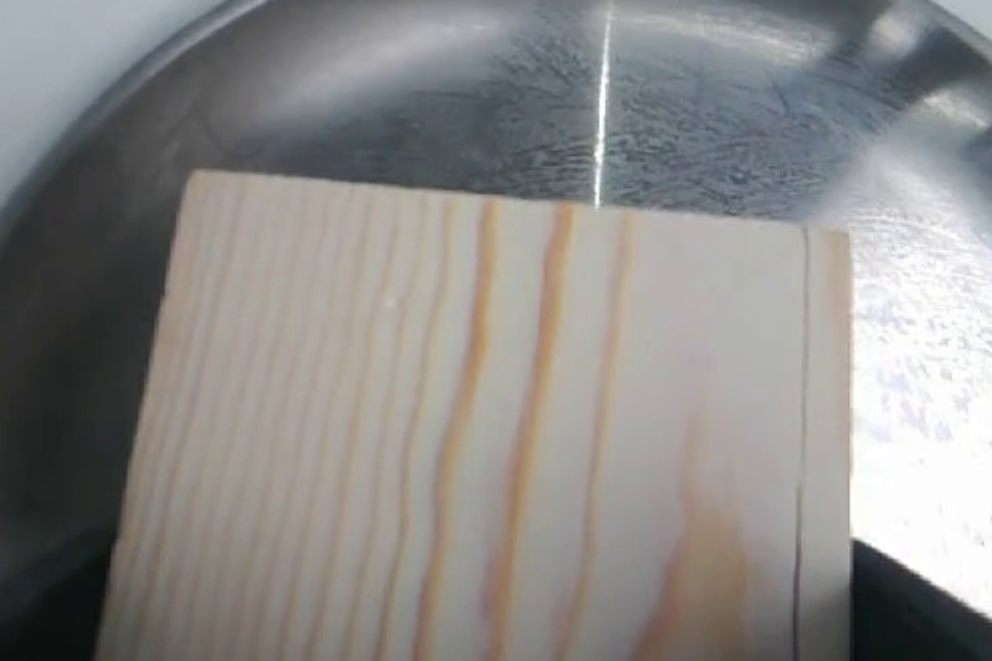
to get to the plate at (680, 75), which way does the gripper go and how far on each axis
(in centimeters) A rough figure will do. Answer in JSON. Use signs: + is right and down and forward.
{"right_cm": 4, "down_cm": -6, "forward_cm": 10}
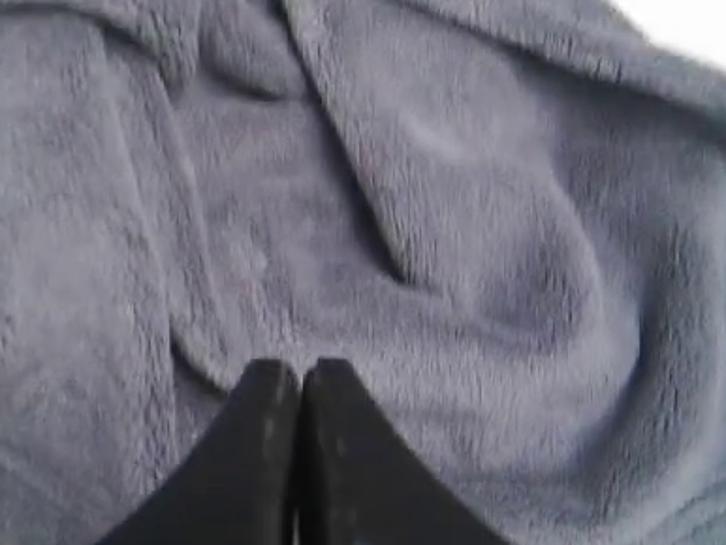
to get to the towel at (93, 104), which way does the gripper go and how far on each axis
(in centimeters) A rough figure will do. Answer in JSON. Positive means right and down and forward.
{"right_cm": -5, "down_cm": -2, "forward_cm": 12}
